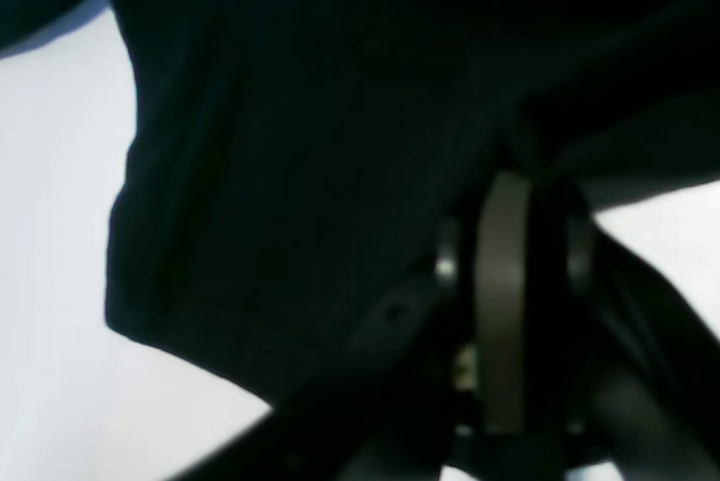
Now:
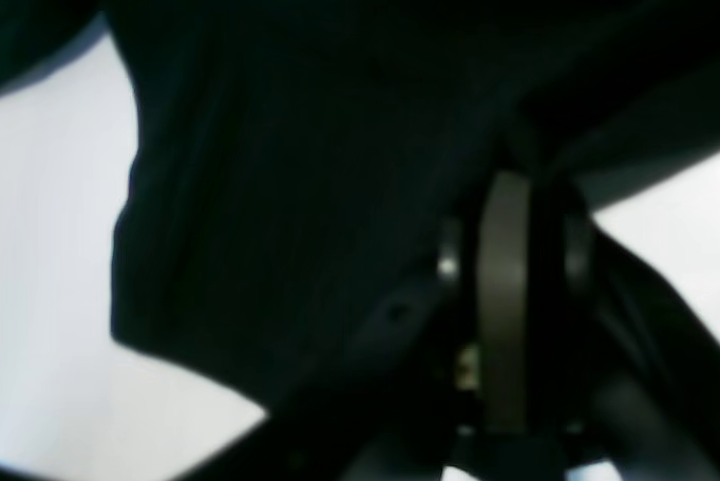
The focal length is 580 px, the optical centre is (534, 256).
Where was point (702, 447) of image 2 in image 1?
on the gripper
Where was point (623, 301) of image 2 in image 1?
on the gripper
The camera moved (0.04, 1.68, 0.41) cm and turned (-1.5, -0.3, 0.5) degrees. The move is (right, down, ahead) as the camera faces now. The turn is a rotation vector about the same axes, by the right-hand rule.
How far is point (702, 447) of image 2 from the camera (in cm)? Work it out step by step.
In image 1: it moves with the camera, so can't triangulate
Estimated depth ≈ 6.0 cm
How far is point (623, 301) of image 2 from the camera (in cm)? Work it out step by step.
In image 1: it moves with the camera, so can't triangulate
Estimated depth ≈ 8.6 cm
